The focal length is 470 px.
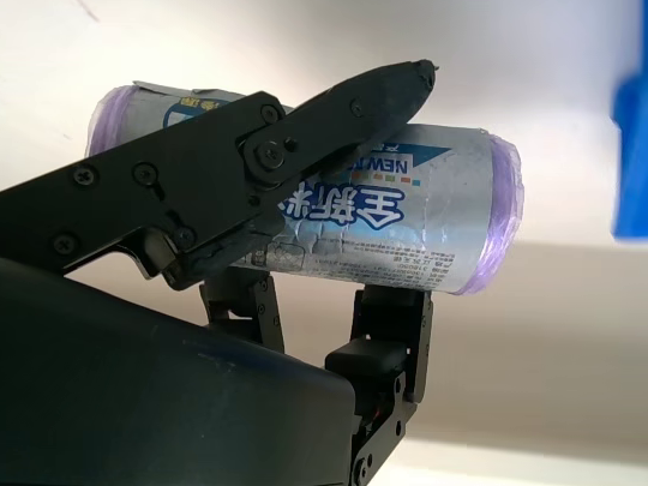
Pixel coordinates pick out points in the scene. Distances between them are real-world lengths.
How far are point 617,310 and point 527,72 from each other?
0.380 m

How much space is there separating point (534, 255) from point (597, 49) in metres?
0.325

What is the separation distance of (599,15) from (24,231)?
228mm

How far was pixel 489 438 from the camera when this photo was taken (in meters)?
0.590

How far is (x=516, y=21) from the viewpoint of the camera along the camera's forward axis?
0.206m

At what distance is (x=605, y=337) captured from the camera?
51.9cm

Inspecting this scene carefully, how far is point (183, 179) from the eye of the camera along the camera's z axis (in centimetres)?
7.9

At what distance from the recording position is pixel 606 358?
1.723 feet

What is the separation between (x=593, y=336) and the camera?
522 millimetres

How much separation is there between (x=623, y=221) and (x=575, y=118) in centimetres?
7.0

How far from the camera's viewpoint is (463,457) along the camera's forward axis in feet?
1.992

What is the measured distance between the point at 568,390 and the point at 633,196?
0.393 meters

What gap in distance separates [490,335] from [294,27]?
1.437 ft

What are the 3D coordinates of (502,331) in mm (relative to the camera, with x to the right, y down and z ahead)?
(207, 104, 545)

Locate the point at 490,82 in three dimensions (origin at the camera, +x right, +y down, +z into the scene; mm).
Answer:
(87, -85, 250)

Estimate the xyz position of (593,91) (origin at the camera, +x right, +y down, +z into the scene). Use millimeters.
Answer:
(141, -79, 248)

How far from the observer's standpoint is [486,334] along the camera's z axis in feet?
1.804

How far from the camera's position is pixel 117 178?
0.242 feet
